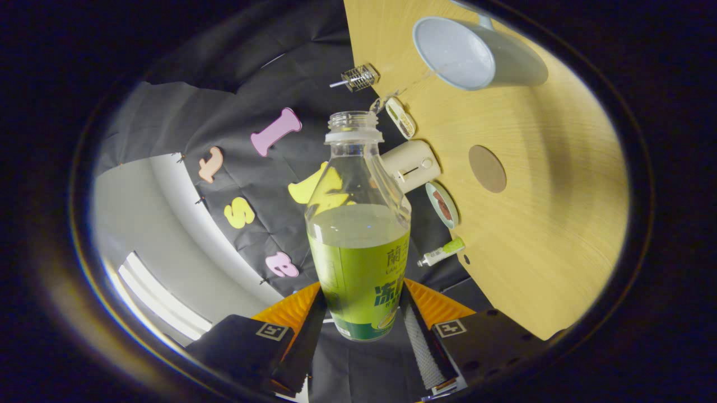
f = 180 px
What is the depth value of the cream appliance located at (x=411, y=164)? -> about 46.0 centimeters
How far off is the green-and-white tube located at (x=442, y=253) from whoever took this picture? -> about 61.8 centimeters
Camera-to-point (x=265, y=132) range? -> about 72.5 centimeters
